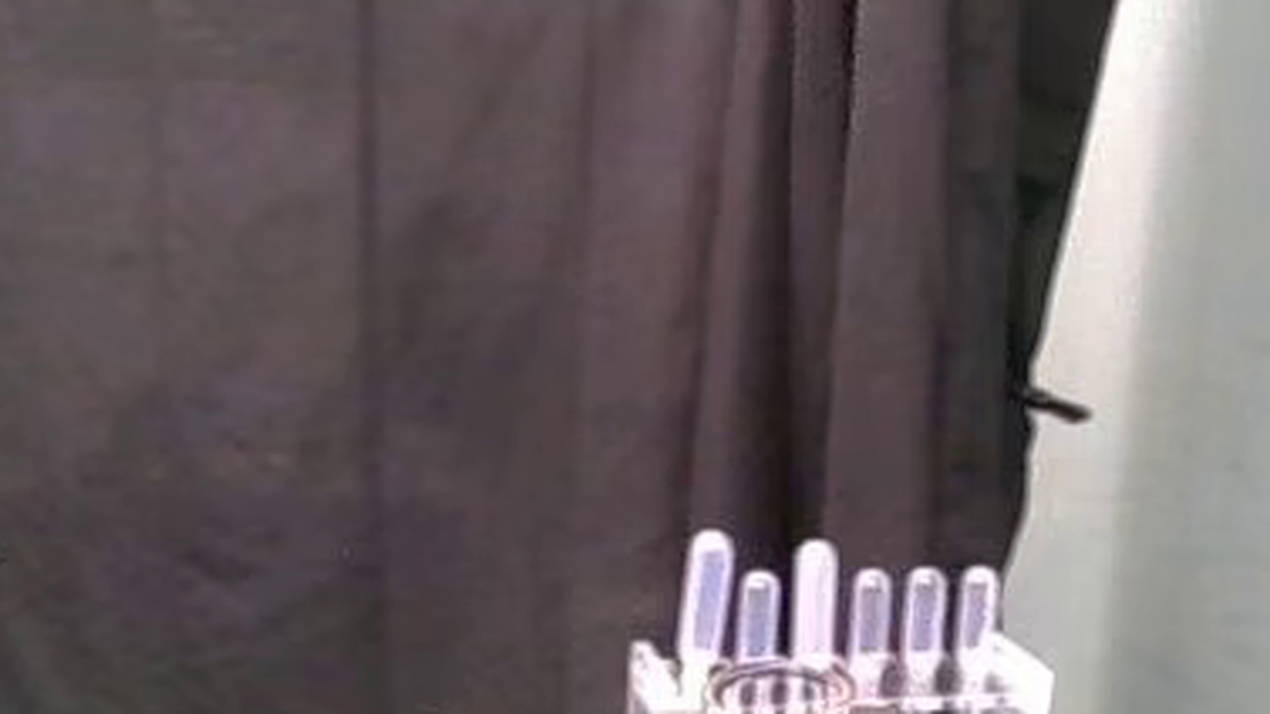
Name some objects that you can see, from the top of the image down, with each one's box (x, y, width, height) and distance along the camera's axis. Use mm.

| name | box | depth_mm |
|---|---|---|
| plastic test tube | [674, 529, 60, 168] | 487 |
| plastic test tube | [788, 539, 51, 128] | 503 |
| plastic test tube | [734, 569, 48, 91] | 497 |
| plastic test tube | [846, 569, 47, 132] | 512 |

